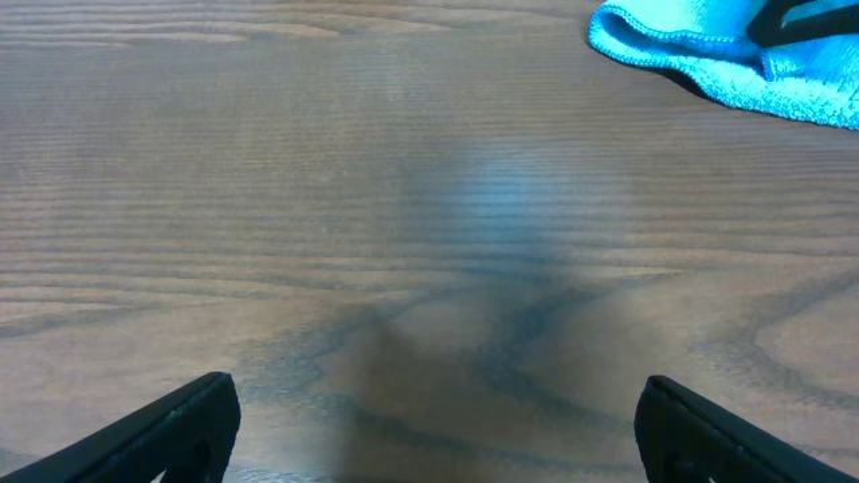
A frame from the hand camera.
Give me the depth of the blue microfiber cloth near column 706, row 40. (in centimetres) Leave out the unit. 25.0
